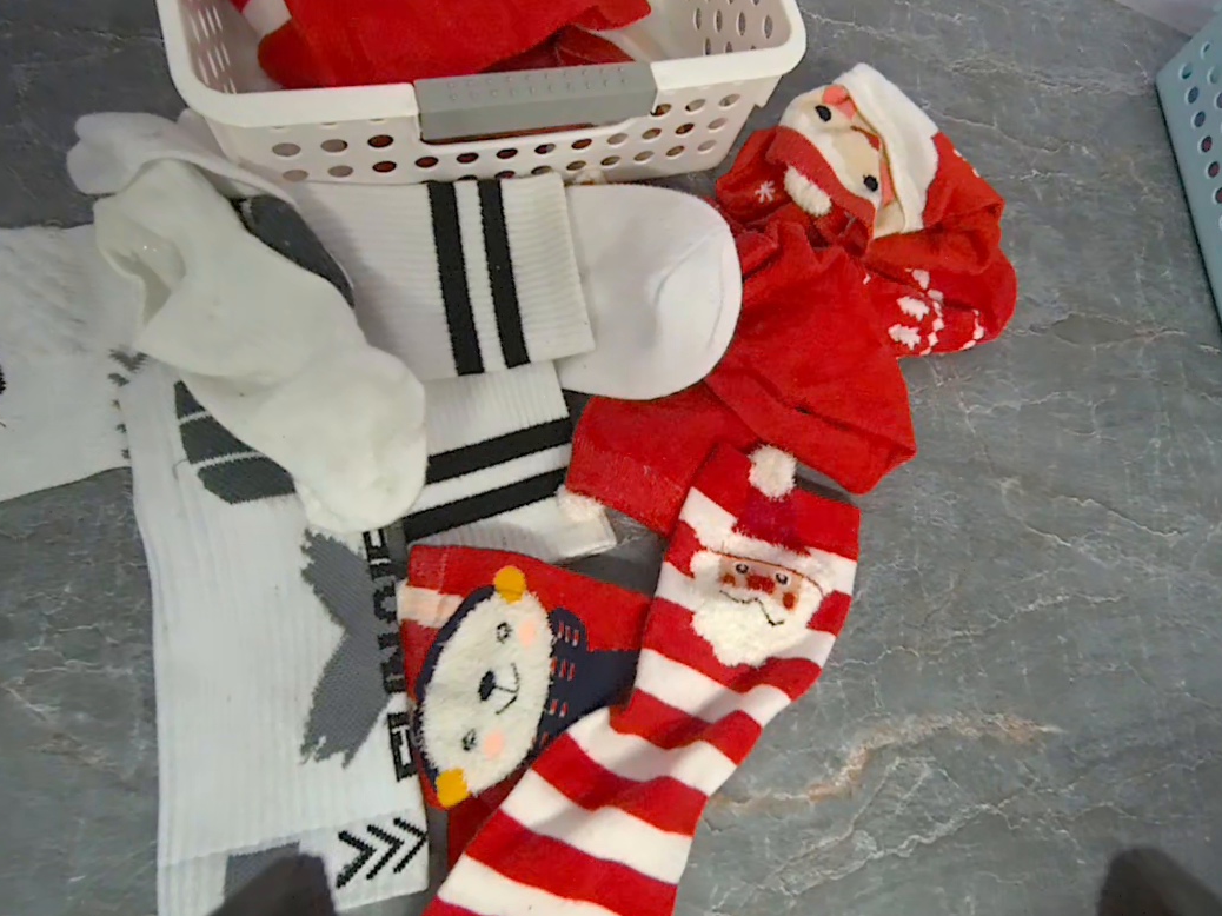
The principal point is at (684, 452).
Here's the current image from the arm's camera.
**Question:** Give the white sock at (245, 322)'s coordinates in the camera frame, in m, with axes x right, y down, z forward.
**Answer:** (-0.145, -0.039, 0.255)

